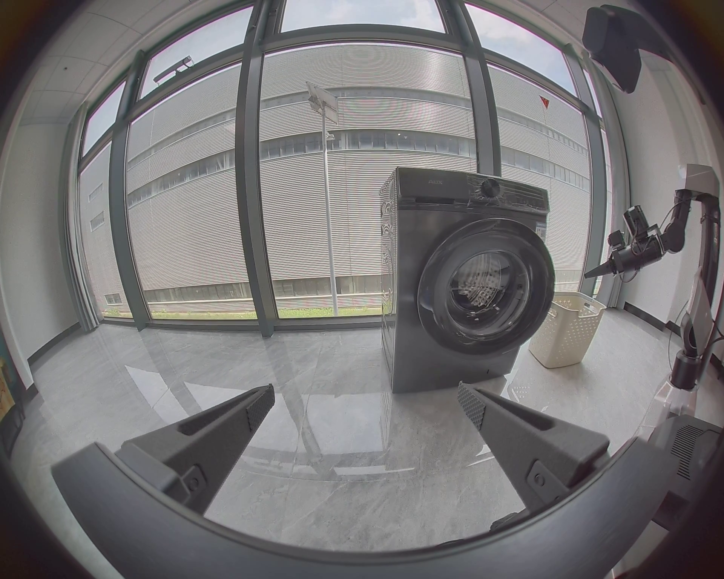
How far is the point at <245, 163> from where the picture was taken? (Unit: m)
I'd estimate 0.879 meters.
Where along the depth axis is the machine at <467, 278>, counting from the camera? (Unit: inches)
Its depth is about 24.0 inches.
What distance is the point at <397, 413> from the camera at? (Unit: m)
That's 0.673 meters.
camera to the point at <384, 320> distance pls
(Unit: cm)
Approximately 90.8 centimeters.
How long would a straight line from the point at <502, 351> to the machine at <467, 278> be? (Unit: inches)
Straight line: 14.7 inches.
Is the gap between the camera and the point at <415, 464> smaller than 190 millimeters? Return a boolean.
False
